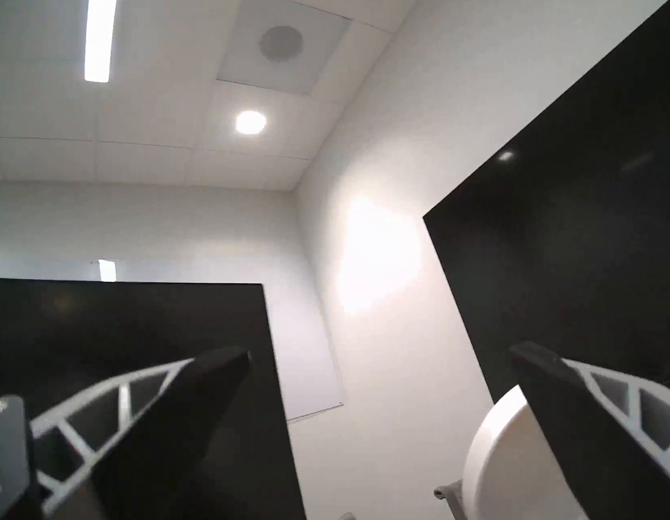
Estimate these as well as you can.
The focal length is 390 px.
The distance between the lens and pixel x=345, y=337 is 2.779 m.
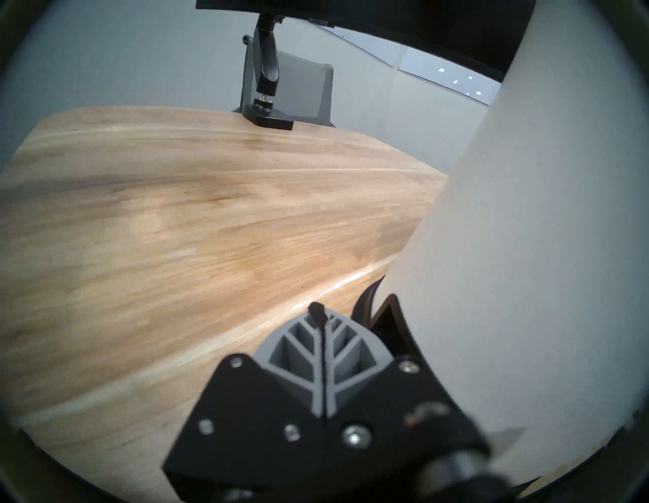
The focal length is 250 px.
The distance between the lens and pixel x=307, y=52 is 1.819 m.
